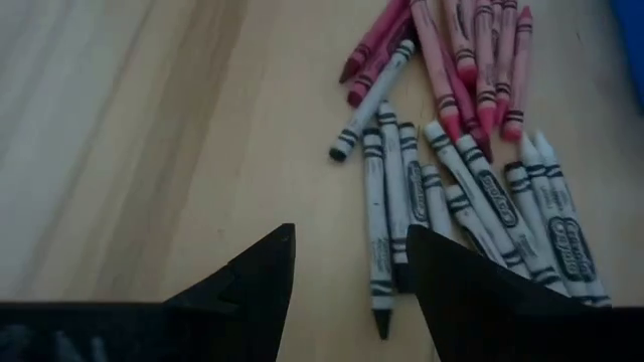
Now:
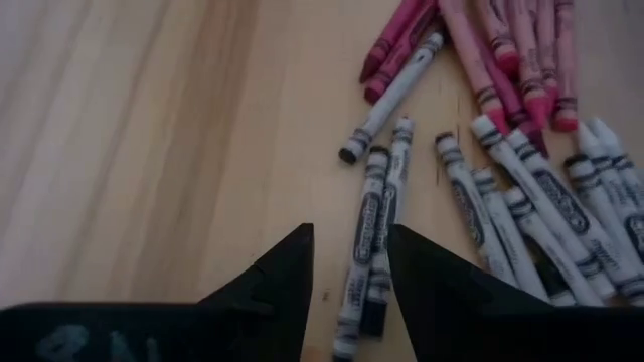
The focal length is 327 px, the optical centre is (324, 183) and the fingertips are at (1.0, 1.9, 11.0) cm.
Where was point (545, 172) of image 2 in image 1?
[488, 174]
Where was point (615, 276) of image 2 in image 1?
[532, 265]
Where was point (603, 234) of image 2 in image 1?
[527, 230]
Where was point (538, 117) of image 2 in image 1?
[487, 125]
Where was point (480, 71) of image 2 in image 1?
[442, 80]
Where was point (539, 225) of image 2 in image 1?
[474, 218]
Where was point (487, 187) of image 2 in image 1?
[430, 182]
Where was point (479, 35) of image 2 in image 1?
[445, 47]
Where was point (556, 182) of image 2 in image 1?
[497, 183]
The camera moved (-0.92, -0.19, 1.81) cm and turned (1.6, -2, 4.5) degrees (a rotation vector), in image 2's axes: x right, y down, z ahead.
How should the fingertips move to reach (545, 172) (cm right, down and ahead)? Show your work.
In image 1: (488, 174)
Lens distortion: small
Without the rotation = (488, 174) rotated by (-1.6, 2, -4.5) degrees = (501, 170)
Shift in x = 501 - 545 = -44 px
Pixels from centre = 501 - 324 = 177 px
Depth = (focal length * move right - pixels from centre * move ahead) / shift = (327 * (-0.92) - 177 * 1.81) / (-44) = (-300.84 - 320.37) / (-44) = -621.21 / (-44) = 14.1 cm
Right of the camera ≈ 9.7 cm
Down from the camera ≈ -0.5 cm
From the fingertips = (right, down, depth) - fingertips = (9.7, -0.5, 14.1) - (1.0, 1.9, 11.0) = (8.7, -2.4, 3.1) cm
Between the fingers? no
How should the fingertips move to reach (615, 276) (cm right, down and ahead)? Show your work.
In image 1: (532, 265)
Lens distortion: small
Without the rotation = (532, 265) rotated by (-1.6, 2, -4.5) degrees = (556, 259)
Shift in x = 556 - 615 = -59 px
Pixels from centre = 556 - 324 = 232 px
Depth = (focal length * move right - pixels from centre * move ahead) / shift = (327 * (-0.92) - 232 * 1.81) / (-59) = (-300.84 - 419.92) / (-59) = -720.76 / (-59) = 12.2 cm
Right of the camera = (x - centre x) * depth / focal length = (615 - 324) * 12.2 / 327 = 10.9 cm
Down from the camera = (y - centre y) * depth / focal length = (276 - 183) * 12.2 / 327 = 3.5 cm
From the fingertips = (right, down, depth) - fingertips = (10.9, 3.5, 12.2) - (1.0, 1.9, 11.0) = (9.9, 1.6, 1.2) cm
Between the fingers? no
